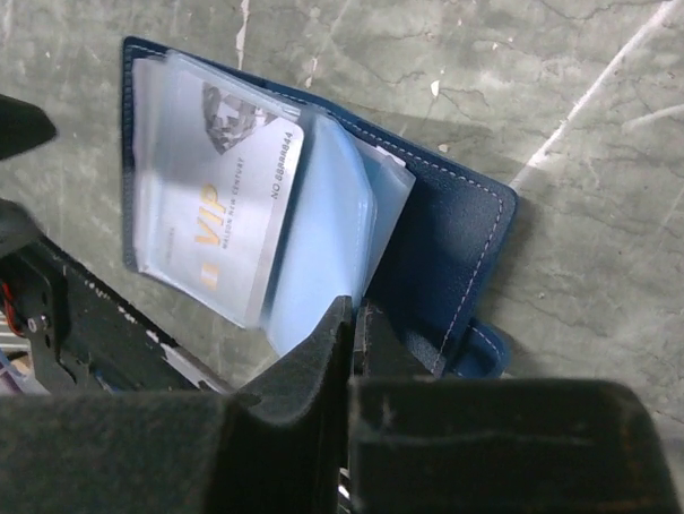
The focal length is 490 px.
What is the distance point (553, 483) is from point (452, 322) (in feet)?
0.415

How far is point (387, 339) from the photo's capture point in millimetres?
107

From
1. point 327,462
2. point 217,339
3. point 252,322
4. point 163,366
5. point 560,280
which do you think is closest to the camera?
point 327,462

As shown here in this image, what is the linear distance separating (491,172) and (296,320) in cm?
9.0

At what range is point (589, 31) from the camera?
0.115 metres

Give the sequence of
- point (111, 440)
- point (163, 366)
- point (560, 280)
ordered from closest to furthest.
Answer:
1. point (111, 440)
2. point (560, 280)
3. point (163, 366)

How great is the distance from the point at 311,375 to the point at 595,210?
8.8cm

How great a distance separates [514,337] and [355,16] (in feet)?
0.370

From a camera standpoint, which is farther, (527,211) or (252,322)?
(252,322)

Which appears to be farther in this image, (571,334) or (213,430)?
(571,334)

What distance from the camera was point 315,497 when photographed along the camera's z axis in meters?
0.067

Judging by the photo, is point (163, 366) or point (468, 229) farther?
point (163, 366)

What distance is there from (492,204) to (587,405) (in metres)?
0.112

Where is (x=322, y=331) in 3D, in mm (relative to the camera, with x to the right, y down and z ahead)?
(-4, 17, 114)

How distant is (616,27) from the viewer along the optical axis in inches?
4.39

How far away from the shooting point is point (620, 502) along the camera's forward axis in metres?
0.028

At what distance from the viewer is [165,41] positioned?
214 mm

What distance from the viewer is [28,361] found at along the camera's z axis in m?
0.398

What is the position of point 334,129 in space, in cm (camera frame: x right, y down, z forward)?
(-0.2, -3.9, 15.2)

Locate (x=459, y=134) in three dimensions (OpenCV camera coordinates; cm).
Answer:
(3.5, -3.6, 14.3)

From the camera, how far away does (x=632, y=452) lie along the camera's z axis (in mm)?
30

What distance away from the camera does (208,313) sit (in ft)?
0.804

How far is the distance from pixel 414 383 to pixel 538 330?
4.79 inches
